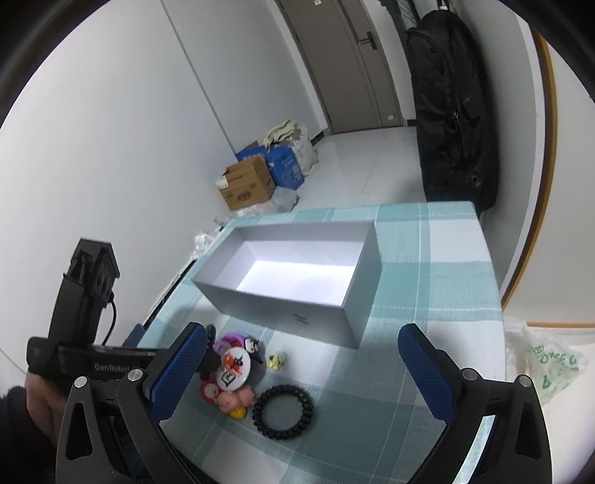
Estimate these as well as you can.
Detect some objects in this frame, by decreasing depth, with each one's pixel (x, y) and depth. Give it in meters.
white plastic bag: [307, 158]; 1.566 m
blue box: [283, 166]; 1.336 m
white plastic bag: [283, 199]; 1.244 m
brown cardboard box: [248, 182]; 1.134 m
white plastic bag: [203, 240]; 1.113 m
gray open box: [319, 281]; 0.254 m
small yellow figurine: [275, 361]; 0.189 m
small yellow figurine: [240, 413]; 0.157 m
pink toy figurine: [228, 402]; 0.156 m
black beaded bracelet: [306, 403]; 0.152 m

